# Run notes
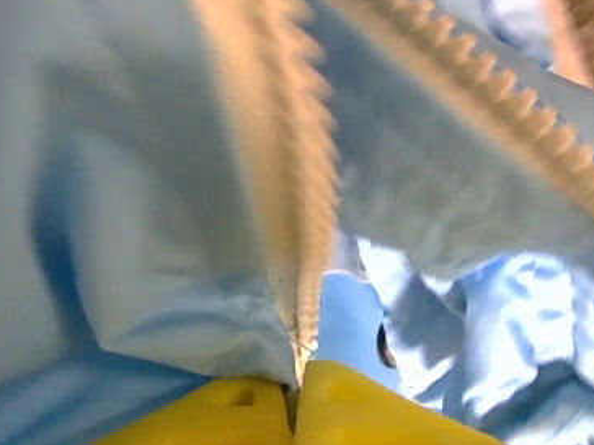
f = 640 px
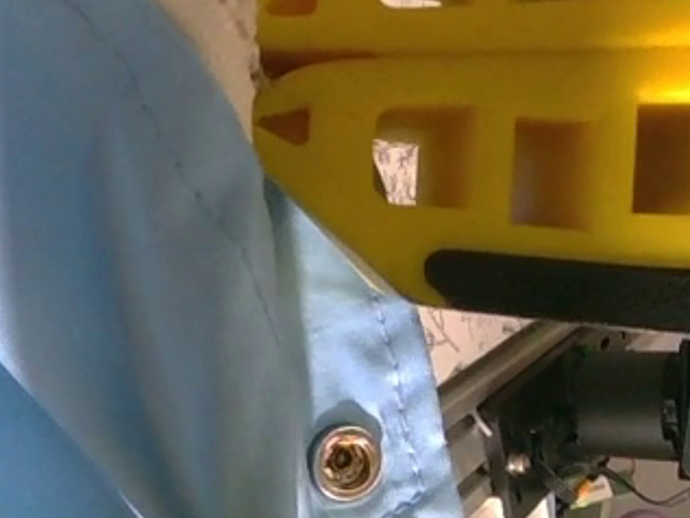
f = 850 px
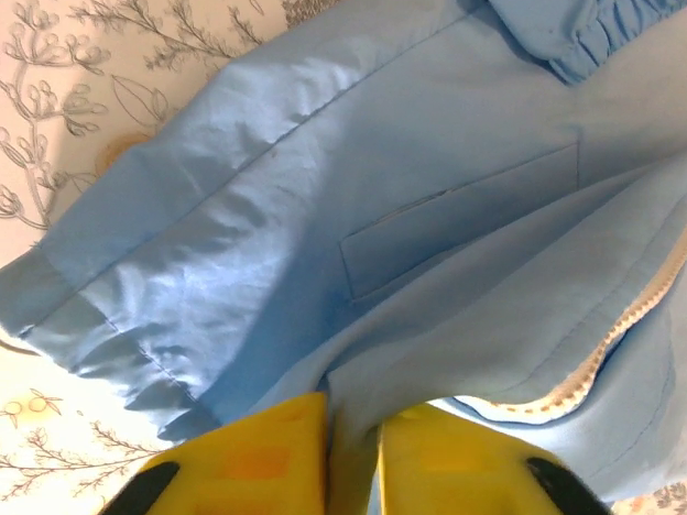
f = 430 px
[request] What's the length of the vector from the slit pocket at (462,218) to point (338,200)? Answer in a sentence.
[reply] The Euclidean distance from the slit pocket at (462,218) to point (338,200) measures 0.07 m.
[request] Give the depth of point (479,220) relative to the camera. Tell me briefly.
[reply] Along the camera's viewing axis, point (479,220) is 0.23 m out.
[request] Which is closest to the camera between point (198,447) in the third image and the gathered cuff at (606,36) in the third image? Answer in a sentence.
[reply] Weighing point (198,447) in the third image against the gathered cuff at (606,36) in the third image for camera distance, the nearer is point (198,447) in the third image.
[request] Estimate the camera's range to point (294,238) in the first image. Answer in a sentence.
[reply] The range from the camera to point (294,238) in the first image is 0.09 m.
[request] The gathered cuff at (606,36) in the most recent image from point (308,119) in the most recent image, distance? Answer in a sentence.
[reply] The gathered cuff at (606,36) in the most recent image and point (308,119) in the most recent image sit about 0.17 m from each other.
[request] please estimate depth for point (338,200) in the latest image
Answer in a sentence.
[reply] Measured from the camera, point (338,200) in the latest image is 0.20 m away.
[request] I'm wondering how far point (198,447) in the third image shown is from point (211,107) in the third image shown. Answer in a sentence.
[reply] The estimated distance from point (198,447) in the third image shown to point (211,107) in the third image shown is 0.15 m.
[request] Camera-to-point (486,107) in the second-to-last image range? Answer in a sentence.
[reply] The depth at point (486,107) in the second-to-last image is 0.08 m.
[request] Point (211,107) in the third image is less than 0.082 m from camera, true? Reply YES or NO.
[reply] NO
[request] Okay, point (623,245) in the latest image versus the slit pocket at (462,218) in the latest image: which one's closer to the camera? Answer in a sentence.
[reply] Between point (623,245) in the latest image and the slit pocket at (462,218) in the latest image, the lens is nearest to point (623,245) in the latest image.
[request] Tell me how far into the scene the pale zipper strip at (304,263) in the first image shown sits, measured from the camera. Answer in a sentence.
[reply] The depth of the pale zipper strip at (304,263) in the first image shown is 0.09 m.
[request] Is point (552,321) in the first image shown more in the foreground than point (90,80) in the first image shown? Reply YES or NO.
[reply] NO
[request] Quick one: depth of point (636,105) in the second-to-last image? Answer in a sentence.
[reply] Seen from the camera, point (636,105) in the second-to-last image lies at a depth of 0.08 m.
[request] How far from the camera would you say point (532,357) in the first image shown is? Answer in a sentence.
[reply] Relative to the camera, point (532,357) in the first image shown sits at a depth of 0.11 m.
